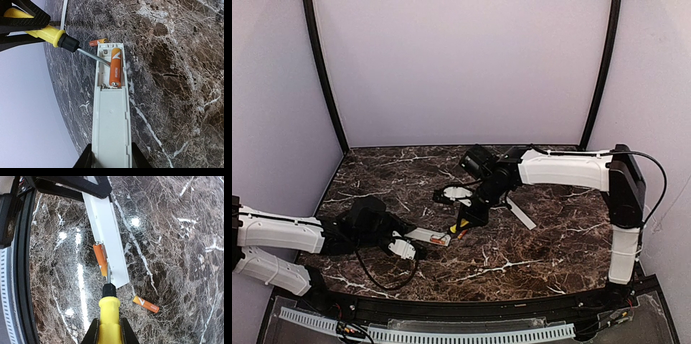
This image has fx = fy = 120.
**Question:** Tell me how far into the scene the point at [13, 331] sits, measured from the camera. Measure in cm.
**Answer:** 20.7 cm.

**Question:** Could you estimate how far the seated battery at [100, 264] is from the camera (cm)?
**Answer:** 15.1 cm.

**Question:** Which one is less deep in the scene, the loose battery at [146, 304] or the yellow-handled screwdriver at [109, 314]?
**Answer:** The yellow-handled screwdriver.

**Question:** how far away is the point at [197, 244] from the camera in this shot
Measure in cm.
**Answer:** 17.5 cm.

